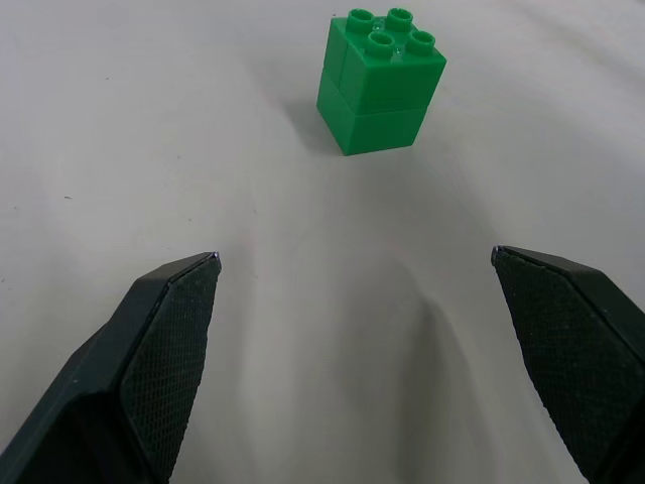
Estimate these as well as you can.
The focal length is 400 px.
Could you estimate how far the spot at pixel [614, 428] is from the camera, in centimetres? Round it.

6 cm

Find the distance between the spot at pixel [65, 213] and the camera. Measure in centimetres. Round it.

12 cm

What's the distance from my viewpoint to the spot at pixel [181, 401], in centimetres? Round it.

7 cm

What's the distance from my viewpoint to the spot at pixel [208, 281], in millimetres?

92 mm

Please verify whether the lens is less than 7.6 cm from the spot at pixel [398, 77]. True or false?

false

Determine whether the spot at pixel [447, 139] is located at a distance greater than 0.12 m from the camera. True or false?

true

